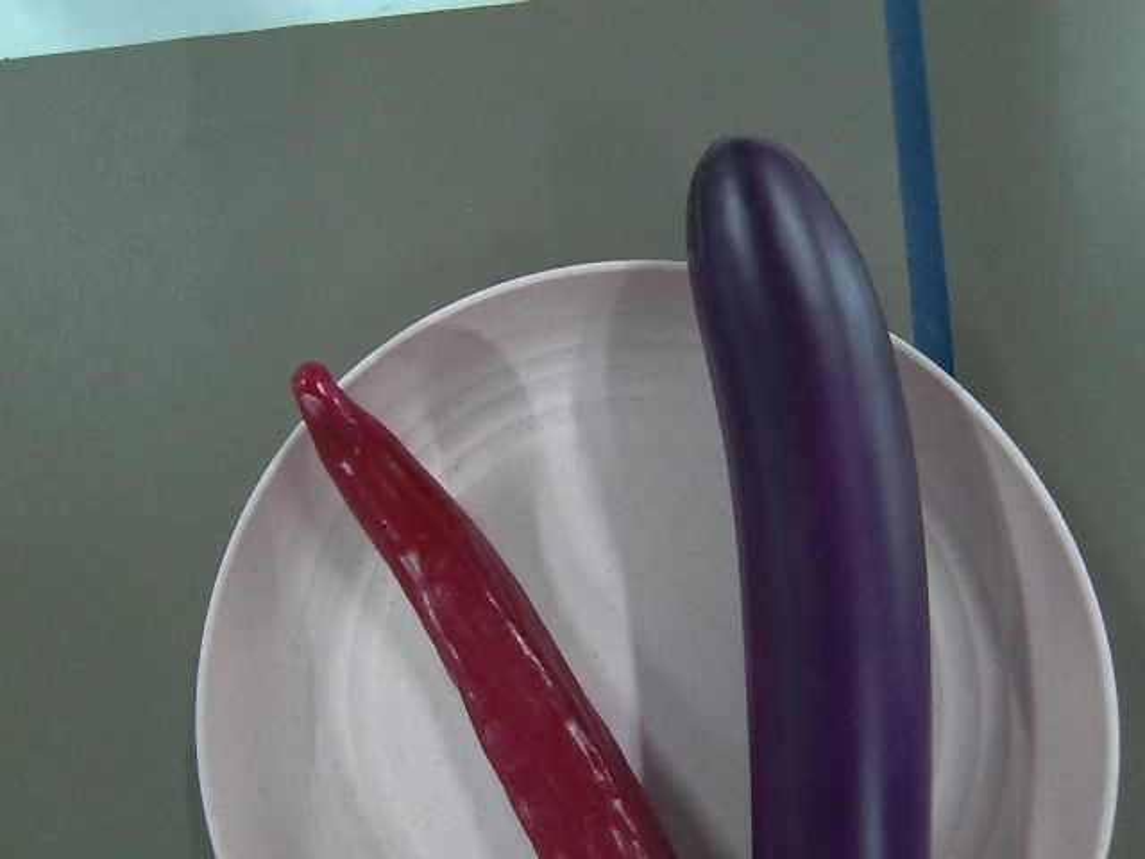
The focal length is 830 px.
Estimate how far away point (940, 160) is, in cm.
24.0
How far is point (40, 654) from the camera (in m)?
0.255
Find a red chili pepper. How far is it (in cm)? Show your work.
Location: (507, 636)
Edge pixels: (433, 641), (522, 592)
Span in pixels = √((522 − 433)² + (641 − 592)²) = 102 px
Physical span ≈ 2.7 cm
Depth = focal length × physical span ÷ span in pixels = 830 × 2.7 ÷ 102 = 22.0 cm
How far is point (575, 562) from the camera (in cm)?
23.1
